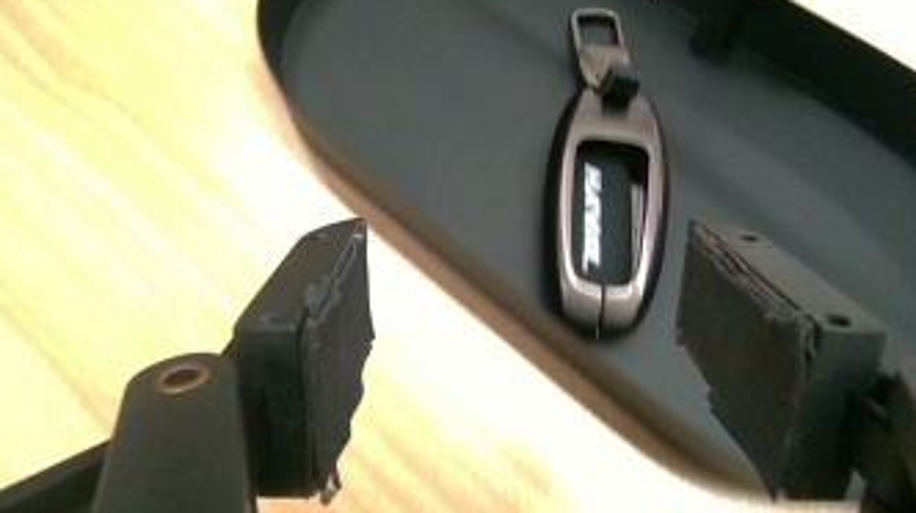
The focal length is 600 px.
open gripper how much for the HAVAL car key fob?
Close to 3.9 cm.

